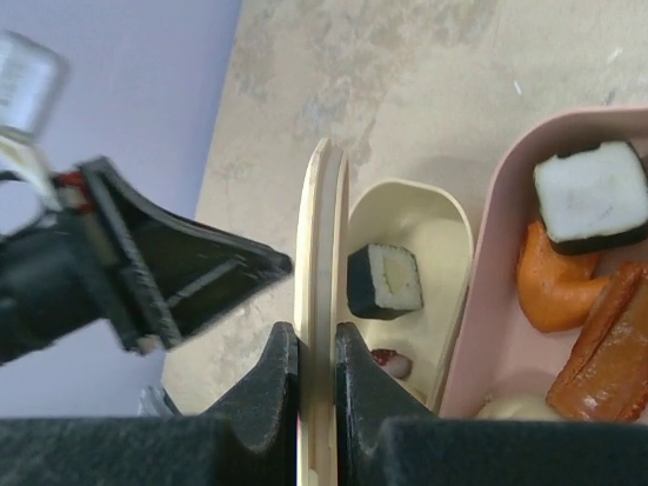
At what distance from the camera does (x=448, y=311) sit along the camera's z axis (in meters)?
0.293

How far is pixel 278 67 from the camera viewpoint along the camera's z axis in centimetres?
51.4

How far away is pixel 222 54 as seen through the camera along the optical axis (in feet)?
2.075

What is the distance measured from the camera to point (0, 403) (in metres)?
0.595

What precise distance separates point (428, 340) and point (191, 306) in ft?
0.452

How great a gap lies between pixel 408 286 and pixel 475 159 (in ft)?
0.275

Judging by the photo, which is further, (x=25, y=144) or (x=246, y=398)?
(x=25, y=144)

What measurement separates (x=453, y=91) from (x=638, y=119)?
0.446ft

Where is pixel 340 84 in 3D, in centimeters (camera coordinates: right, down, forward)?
(1.3, -12.9, 41.9)

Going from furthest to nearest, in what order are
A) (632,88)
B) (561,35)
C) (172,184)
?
(172,184) > (561,35) > (632,88)

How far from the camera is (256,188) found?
1.685 ft

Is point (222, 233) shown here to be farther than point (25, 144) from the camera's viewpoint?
Yes

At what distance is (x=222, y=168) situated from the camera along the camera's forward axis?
59.1 centimetres

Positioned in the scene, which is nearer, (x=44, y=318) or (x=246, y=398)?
(x=246, y=398)

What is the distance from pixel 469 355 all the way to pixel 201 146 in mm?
496

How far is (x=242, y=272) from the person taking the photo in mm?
283

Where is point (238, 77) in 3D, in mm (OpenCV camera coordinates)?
(-98, -189, 588)

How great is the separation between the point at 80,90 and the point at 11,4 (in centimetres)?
9.9

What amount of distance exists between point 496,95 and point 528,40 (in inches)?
1.27

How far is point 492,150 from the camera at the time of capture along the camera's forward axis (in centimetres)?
29.0

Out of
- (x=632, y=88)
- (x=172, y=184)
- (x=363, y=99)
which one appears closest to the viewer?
(x=632, y=88)

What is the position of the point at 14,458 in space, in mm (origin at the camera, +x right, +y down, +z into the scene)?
(-20, 14, 32)

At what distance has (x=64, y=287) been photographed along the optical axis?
0.237m
